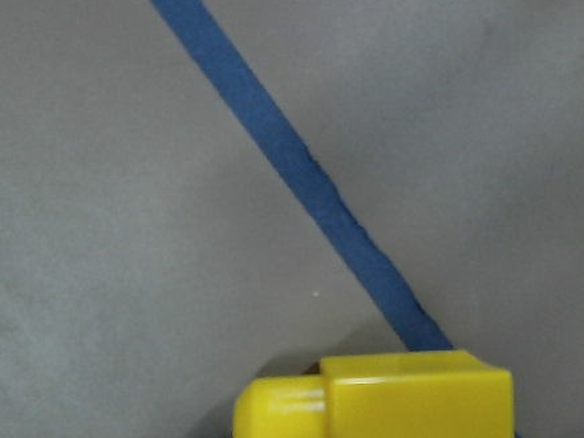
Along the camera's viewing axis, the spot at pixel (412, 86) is 162 millimetres out.
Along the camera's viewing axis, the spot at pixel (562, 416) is 164 millimetres out.
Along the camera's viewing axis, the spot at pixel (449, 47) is 164 millimetres out.
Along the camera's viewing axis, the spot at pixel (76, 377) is 144 millimetres out.
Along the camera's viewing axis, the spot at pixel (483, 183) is 164 millimetres out.
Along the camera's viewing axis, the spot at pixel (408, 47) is 162 millimetres out.
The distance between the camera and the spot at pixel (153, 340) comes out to 147 millimetres.
